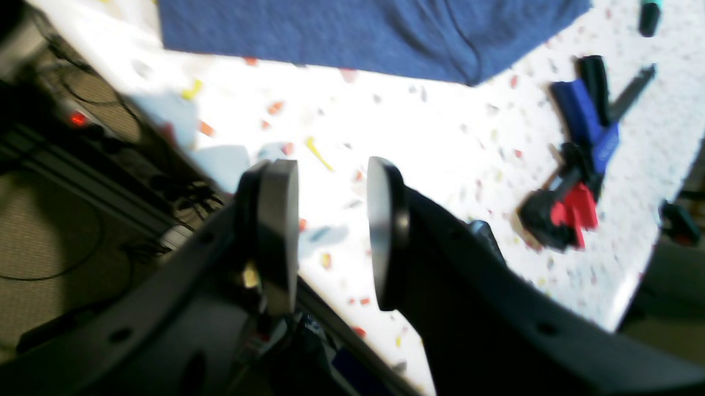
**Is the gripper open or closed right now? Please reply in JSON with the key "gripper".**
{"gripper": "open"}

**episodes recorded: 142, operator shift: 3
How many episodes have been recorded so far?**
142 episodes

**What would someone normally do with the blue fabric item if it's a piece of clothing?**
Wear it

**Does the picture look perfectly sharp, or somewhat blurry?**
Somewhat blurry

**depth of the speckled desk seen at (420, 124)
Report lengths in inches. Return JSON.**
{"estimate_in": 10.5}

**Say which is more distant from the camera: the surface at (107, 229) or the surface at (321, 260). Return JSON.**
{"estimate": "surface at (107, 229)"}

